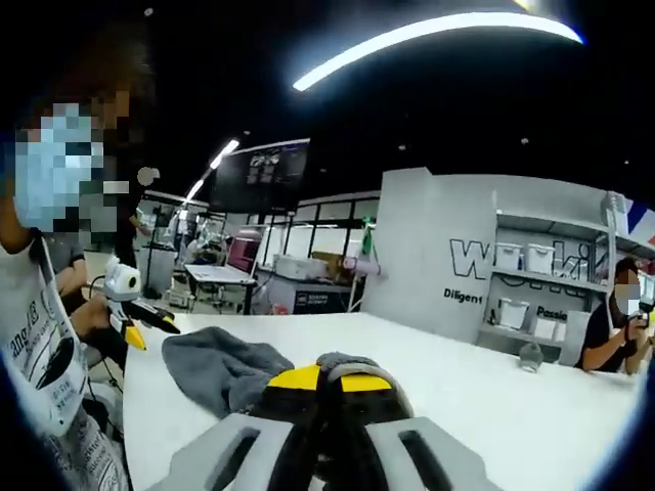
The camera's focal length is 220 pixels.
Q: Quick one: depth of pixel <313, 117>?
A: approximately 2.44 metres
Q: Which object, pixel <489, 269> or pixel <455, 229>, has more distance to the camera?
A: pixel <455, 229>
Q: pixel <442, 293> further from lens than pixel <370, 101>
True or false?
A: true
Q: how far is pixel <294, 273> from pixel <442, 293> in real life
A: approximately 1.84 metres
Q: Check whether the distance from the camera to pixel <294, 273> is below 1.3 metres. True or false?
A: false
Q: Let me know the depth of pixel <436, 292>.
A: approximately 2.45 metres
